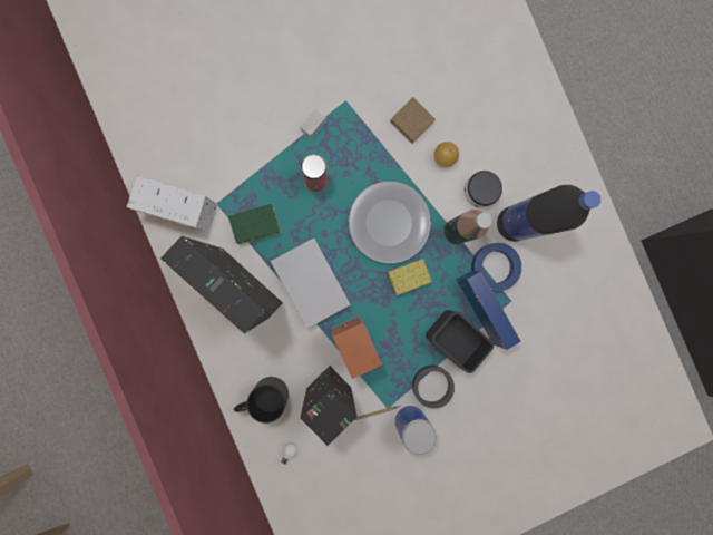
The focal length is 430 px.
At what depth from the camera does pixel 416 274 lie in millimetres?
981

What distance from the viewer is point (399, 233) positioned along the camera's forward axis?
39.90 inches

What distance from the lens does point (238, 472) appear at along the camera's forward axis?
4.163 feet

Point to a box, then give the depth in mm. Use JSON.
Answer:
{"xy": [310, 283], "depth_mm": 970}

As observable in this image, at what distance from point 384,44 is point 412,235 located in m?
0.471

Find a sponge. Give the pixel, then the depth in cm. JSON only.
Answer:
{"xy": [409, 276], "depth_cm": 98.0}

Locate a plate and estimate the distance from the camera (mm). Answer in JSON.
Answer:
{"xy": [389, 222], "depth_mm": 1013}

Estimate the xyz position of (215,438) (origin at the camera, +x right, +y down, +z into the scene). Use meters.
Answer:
(-0.400, 0.485, 1.206)

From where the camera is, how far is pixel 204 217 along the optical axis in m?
0.927

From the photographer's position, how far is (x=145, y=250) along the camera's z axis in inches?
50.34

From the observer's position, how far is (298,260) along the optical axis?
96.9cm

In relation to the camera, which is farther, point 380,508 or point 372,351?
point 380,508

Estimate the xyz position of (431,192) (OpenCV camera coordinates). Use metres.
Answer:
(0.182, -0.182, 1.026)

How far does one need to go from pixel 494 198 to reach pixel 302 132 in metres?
0.479

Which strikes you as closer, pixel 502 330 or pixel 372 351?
pixel 372 351

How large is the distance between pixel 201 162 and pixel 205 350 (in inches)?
17.26

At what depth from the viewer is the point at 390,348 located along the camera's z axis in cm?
100.8

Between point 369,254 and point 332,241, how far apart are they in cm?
9.3

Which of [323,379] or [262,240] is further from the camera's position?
[262,240]

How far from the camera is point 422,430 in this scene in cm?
89.7
